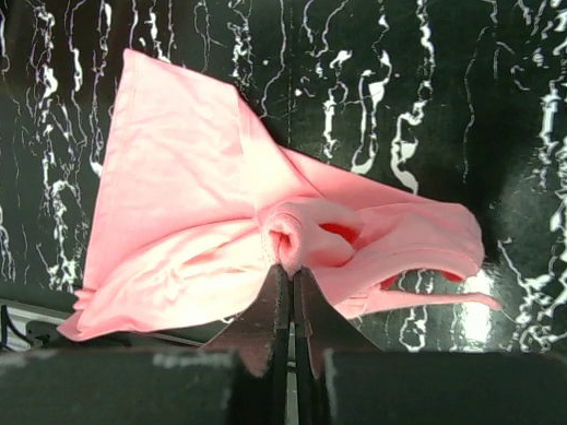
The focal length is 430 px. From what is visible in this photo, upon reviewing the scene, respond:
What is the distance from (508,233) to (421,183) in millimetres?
87

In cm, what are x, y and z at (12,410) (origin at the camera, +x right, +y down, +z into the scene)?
(-2.0, 1.5, 3.2)

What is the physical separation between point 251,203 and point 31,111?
36.7cm

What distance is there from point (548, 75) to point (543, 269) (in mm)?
160

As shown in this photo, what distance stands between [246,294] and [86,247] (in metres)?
0.253

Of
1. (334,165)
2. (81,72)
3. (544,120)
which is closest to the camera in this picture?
(544,120)

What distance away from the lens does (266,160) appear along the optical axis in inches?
16.93

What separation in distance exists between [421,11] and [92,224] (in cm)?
46.7

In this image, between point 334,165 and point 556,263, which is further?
point 334,165

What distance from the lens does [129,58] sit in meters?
0.516

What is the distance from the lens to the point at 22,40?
1.943 feet

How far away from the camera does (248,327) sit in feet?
0.299

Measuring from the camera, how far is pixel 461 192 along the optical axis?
377mm

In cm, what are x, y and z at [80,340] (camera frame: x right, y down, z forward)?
(-27.8, 17.5, 58.8)

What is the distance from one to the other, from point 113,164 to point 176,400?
55.8cm

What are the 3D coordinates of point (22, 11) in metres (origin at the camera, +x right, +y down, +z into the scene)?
(-0.351, -0.270, 0.586)

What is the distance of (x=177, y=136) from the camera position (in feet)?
1.633

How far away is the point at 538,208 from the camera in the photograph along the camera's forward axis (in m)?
0.352

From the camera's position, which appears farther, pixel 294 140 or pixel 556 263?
pixel 294 140

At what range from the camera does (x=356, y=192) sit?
413 mm

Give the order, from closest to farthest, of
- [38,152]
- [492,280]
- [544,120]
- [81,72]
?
1. [544,120]
2. [492,280]
3. [81,72]
4. [38,152]

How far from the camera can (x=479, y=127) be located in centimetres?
36.5
